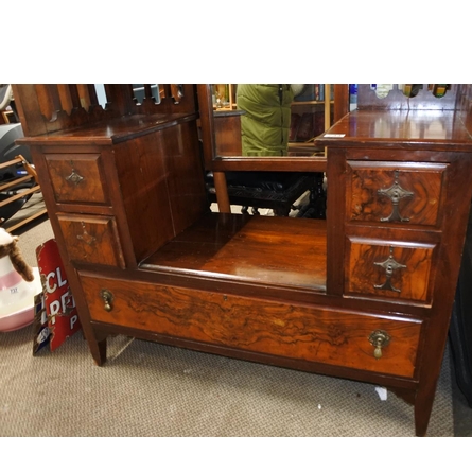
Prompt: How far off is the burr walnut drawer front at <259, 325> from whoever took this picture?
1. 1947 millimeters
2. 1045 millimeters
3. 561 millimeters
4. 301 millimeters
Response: 1. 1947 millimeters

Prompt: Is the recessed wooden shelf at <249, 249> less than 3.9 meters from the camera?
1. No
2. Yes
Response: 2. Yes

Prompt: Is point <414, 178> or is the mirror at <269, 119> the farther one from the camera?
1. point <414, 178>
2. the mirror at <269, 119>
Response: 2. the mirror at <269, 119>

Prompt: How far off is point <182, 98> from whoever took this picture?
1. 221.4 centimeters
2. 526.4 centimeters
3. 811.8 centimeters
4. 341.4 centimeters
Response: 1. 221.4 centimeters

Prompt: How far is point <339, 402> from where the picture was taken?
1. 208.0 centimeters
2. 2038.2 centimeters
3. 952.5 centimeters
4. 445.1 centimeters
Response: 1. 208.0 centimeters

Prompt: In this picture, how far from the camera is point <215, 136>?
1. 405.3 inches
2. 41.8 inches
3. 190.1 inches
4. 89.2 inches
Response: 4. 89.2 inches

